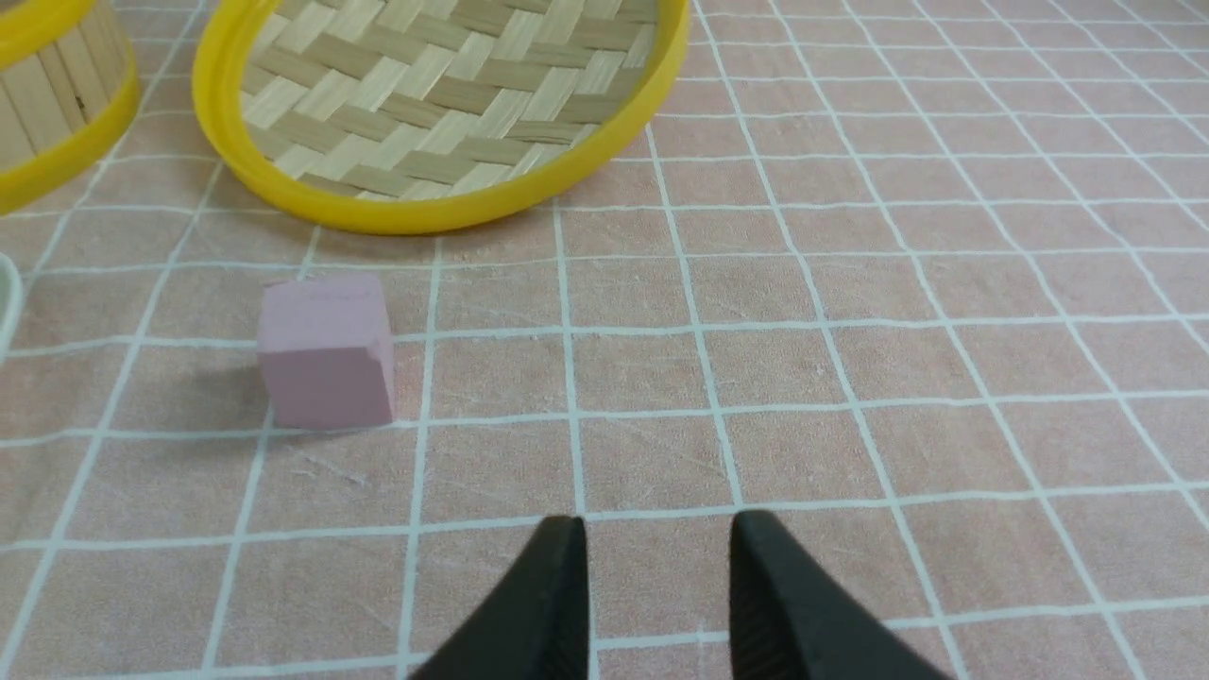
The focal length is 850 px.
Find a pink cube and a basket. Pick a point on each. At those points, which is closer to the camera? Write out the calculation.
Pink cube: pixel (325, 346), depth: about 24.8 cm
Basket: pixel (404, 116), depth: about 38.2 cm
Comparison: 24.8 < 38.2
Closer: pink cube
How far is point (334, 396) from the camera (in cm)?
26.0
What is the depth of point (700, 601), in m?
0.233
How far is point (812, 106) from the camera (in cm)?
43.3
